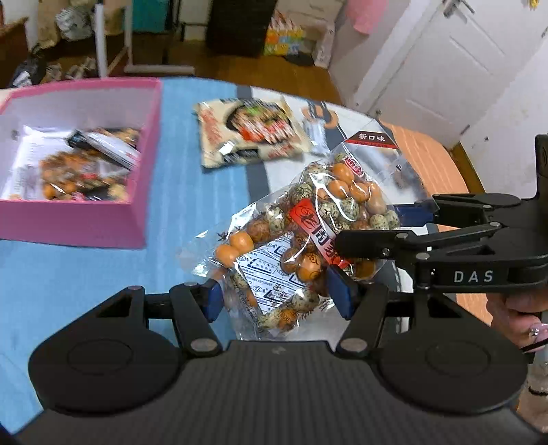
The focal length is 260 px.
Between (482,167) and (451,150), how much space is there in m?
0.330

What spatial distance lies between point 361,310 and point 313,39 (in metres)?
1.912

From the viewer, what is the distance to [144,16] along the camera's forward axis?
900mm

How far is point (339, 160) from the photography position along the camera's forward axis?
0.203 m

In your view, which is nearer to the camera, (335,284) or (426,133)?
(335,284)

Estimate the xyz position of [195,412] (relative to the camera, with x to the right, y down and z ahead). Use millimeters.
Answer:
(-16, 40, 38)

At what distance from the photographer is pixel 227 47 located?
1294mm

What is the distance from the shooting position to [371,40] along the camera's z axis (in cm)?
109.7

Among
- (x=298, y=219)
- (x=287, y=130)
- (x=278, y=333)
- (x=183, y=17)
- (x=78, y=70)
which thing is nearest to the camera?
(x=278, y=333)

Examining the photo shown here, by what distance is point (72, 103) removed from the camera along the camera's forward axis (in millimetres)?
273

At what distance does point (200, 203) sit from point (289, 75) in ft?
4.468

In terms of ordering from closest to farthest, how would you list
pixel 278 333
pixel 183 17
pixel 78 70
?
pixel 278 333
pixel 78 70
pixel 183 17

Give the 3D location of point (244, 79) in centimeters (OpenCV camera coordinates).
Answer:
(-17.5, -72.2, 126.4)

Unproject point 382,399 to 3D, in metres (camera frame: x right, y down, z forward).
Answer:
(0.023, 0.041, 0.041)

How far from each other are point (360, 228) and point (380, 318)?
11.3 cm

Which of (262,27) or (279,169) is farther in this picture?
(262,27)

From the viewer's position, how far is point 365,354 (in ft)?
0.186

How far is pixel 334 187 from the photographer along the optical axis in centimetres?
18.5

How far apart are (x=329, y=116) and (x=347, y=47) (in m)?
1.193

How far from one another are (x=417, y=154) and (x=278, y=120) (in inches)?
14.84

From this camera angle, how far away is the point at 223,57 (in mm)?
1331

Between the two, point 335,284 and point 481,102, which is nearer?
point 335,284

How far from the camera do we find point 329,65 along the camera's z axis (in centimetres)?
155.7
